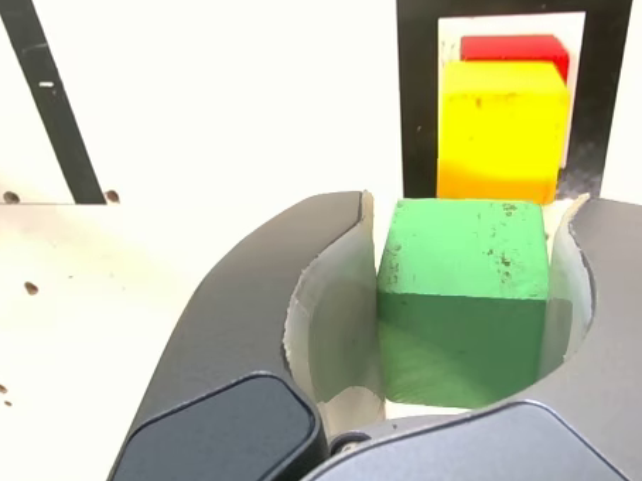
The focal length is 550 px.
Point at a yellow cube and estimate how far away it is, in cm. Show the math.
Pixel: (502, 132)
Edges: (440, 127), (564, 134)
Apparent span = √((564 - 440)² + (134 - 127)²) = 124 px
Actual span ≈ 3.9 cm
Depth = focal length · actual span / apparent span = 550 · 3.9 / 124 = 17.3 cm
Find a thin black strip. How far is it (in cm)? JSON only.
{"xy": [45, 96], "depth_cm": 28.2}
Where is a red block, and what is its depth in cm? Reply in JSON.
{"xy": [523, 47], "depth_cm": 21.8}
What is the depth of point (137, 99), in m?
0.277
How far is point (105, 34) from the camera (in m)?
0.261
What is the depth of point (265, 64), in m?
0.260
